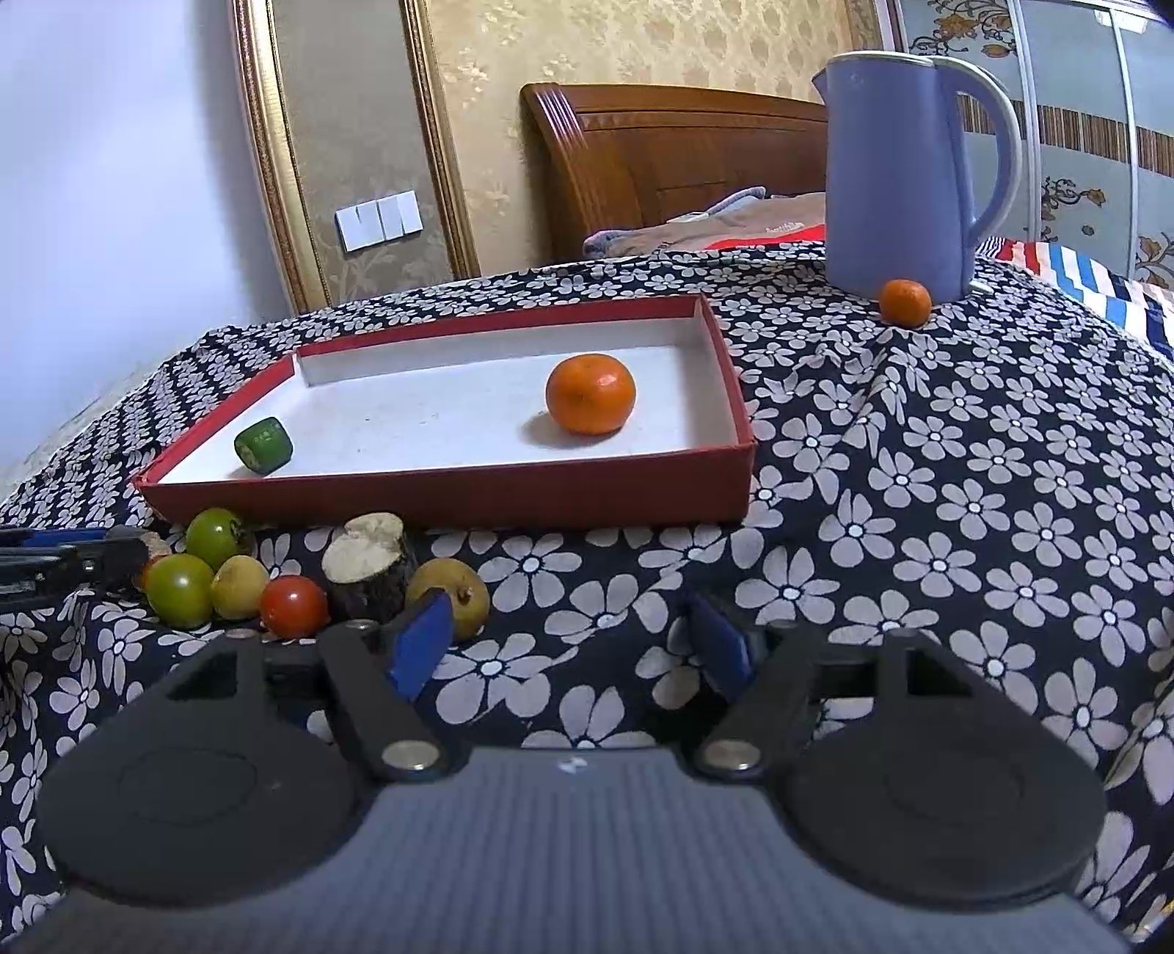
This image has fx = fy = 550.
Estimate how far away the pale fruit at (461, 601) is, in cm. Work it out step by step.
Actual size ~ 2.8 cm
Edges: (417, 569), (485, 619)
Size in pixels = sqrt((485 - 417)**2 + (619 - 569)**2) = 84 px
Distance = focal length * actual size / size in pixels = 550 * 2.8 / 84 = 18.3 cm
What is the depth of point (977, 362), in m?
0.274
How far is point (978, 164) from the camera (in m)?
2.152
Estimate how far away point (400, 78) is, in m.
0.898
